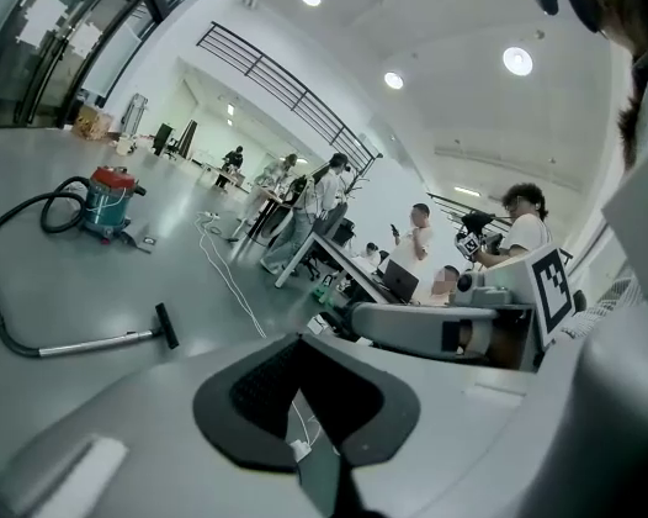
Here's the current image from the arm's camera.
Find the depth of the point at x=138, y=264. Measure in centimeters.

87.0 cm.

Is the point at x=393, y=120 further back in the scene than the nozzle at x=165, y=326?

Yep.

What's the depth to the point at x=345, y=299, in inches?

123.9 in from the camera.

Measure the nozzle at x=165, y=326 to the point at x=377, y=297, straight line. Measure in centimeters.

About 117.5 cm.

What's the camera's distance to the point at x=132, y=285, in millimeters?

739 mm.

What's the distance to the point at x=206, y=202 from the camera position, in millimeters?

Somewhere near 2821 mm.

